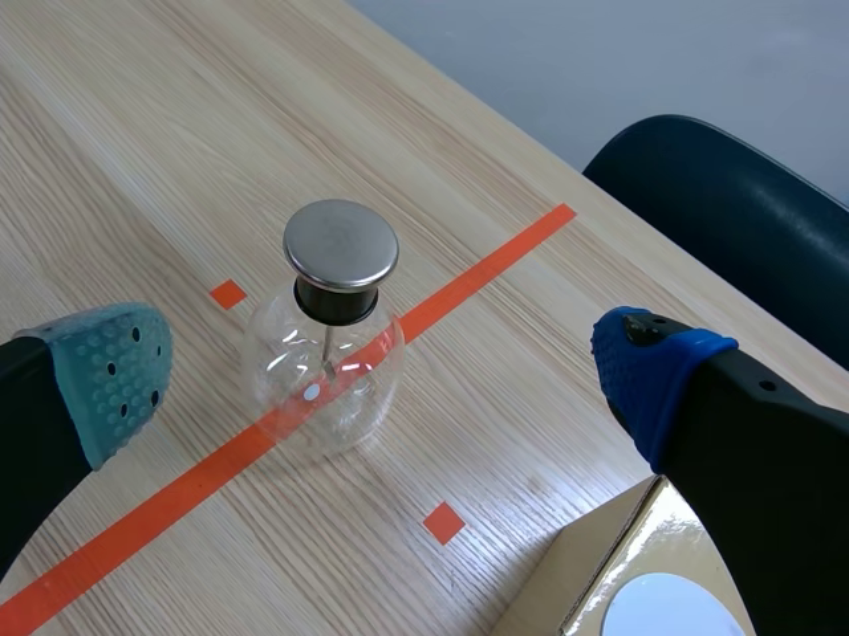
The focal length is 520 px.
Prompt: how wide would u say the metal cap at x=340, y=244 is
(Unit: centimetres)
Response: roughly 4.9 cm

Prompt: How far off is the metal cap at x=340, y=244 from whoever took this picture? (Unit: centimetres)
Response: Roughly 22.1 cm from the viewpoint.

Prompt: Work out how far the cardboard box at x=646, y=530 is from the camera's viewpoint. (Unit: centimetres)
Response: Looks like 23.4 cm.

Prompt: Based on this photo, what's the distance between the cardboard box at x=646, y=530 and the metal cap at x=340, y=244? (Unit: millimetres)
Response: It comes to 188 mm.

